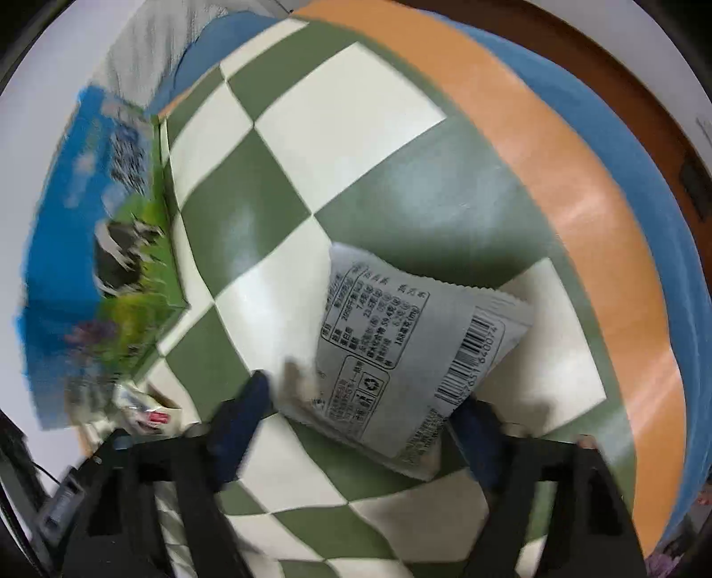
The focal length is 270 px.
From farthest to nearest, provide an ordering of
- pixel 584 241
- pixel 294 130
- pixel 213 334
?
pixel 213 334 → pixel 294 130 → pixel 584 241

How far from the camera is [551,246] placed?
9.5 cm

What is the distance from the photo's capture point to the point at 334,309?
108mm

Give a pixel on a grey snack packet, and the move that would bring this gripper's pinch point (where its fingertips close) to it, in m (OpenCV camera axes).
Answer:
[400, 351], offset (0.016, -0.018, -0.031)

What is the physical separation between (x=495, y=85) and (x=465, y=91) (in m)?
0.017

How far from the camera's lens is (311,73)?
0.121m

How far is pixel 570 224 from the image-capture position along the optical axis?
0.296 feet

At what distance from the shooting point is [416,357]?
96mm

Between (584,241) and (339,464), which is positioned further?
(339,464)

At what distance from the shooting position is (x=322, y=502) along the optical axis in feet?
0.477

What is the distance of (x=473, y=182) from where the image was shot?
4.04 inches

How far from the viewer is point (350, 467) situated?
0.135 metres

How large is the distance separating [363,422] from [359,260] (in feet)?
0.231

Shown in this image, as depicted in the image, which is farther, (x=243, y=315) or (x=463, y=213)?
(x=243, y=315)

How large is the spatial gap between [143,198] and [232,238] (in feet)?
0.268

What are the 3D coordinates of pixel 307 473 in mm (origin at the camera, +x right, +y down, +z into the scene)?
(-29, 107, 145)

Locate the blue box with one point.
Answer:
(102,231)

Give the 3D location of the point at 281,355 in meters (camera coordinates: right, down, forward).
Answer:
(-0.038, 0.029, 0.140)

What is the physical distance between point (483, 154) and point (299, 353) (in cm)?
13.0
